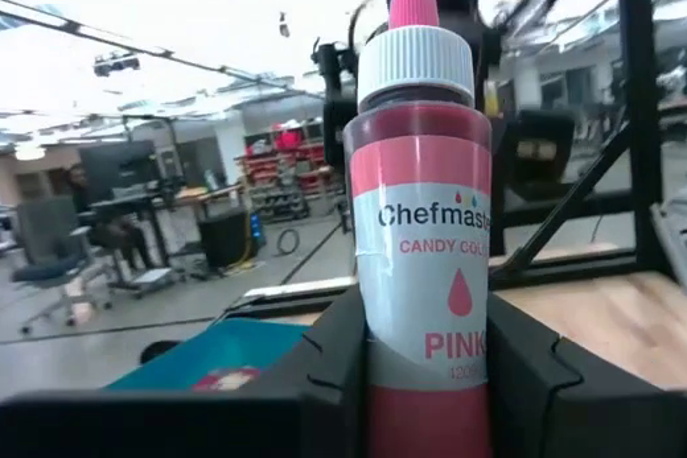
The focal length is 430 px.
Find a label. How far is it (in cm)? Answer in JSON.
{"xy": [419, 174], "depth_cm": 7.1}
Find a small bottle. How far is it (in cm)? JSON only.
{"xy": [416, 135], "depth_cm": 7.2}
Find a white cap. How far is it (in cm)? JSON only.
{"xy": [416, 54], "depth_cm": 7.7}
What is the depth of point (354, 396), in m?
0.068
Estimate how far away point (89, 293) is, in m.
4.110
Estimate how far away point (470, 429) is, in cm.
7.3
